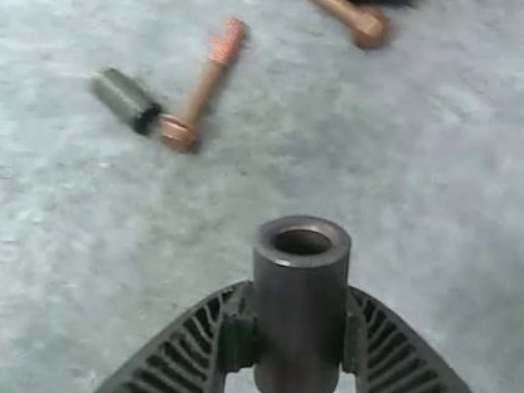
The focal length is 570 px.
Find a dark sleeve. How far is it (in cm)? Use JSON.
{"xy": [300, 294], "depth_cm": 10.6}
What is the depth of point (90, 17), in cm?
30.9
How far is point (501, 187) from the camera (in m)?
0.237
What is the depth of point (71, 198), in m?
0.266
